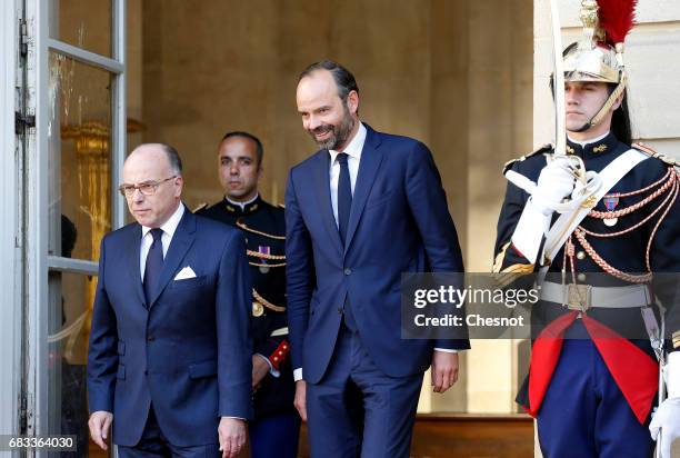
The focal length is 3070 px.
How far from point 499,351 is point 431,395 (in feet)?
1.88

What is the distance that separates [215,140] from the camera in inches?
873

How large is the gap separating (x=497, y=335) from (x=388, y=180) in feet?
2.26

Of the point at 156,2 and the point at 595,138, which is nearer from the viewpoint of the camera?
the point at 595,138

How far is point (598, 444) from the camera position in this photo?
9234 mm

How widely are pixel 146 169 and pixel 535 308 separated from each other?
1.78 m

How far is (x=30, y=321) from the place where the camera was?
41.1 ft

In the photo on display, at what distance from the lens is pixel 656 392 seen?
9250mm

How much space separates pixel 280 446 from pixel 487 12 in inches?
352

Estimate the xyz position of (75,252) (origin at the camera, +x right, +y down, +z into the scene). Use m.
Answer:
(-1.12, 0.10, 13.02)

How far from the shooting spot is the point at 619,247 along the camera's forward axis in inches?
370

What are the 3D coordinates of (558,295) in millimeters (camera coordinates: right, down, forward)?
(676, 205, 9500)

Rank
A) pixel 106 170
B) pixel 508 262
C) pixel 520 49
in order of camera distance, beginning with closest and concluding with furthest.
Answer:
pixel 508 262, pixel 106 170, pixel 520 49

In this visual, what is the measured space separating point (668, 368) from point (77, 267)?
442 centimetres

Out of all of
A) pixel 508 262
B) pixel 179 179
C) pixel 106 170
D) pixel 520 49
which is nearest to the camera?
pixel 508 262

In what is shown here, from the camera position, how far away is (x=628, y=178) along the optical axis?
9500 mm

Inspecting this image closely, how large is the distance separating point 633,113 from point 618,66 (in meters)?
2.34

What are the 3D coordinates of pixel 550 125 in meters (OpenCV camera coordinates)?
(0.83, -0.41, 12.12)

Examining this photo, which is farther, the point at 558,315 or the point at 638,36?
the point at 638,36

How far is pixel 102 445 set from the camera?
35.0 feet

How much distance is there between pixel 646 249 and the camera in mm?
9422

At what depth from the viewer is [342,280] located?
1058cm

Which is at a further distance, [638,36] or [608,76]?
[638,36]
